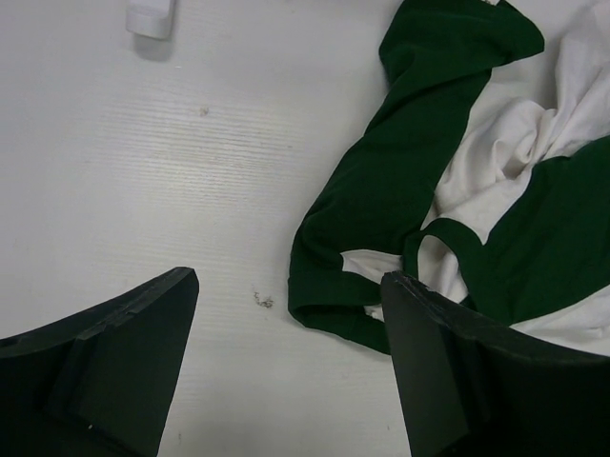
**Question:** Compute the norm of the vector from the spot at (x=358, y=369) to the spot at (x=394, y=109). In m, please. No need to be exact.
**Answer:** 0.22 m

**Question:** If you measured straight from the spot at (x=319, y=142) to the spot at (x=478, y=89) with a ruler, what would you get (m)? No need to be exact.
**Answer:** 0.15 m

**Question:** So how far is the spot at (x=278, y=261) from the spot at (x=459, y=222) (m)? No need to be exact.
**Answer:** 0.15 m

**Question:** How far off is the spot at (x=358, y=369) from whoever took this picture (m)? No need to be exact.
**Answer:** 0.31 m

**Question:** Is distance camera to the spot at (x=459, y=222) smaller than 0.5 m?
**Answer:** yep

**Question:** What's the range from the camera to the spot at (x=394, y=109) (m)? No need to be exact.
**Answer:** 0.30 m

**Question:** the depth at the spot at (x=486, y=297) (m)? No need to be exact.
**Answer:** 0.29 m

